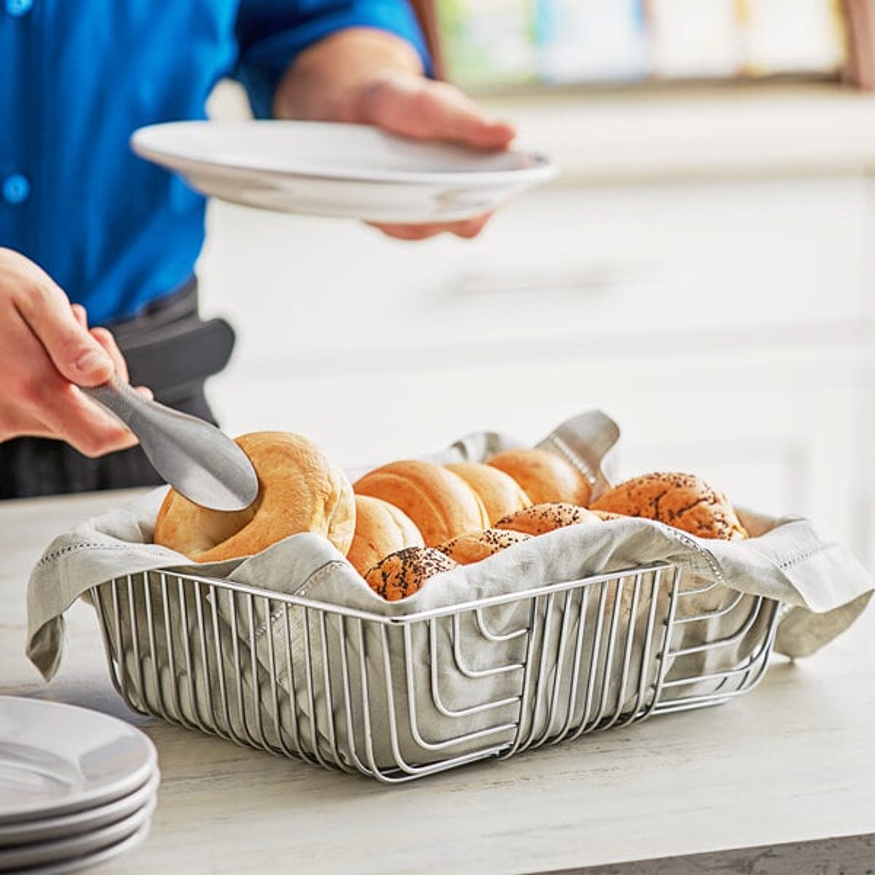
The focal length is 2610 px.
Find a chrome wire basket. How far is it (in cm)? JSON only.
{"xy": [429, 664], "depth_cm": 126.0}
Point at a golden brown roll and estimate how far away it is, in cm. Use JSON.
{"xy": [273, 508], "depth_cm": 133.8}
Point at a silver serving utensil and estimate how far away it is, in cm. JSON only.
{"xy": [183, 448], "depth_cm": 134.2}
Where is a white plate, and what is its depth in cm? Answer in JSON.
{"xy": [339, 168], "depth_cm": 184.4}
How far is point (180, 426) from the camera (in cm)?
134.7
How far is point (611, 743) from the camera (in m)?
1.337
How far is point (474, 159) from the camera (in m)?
1.856
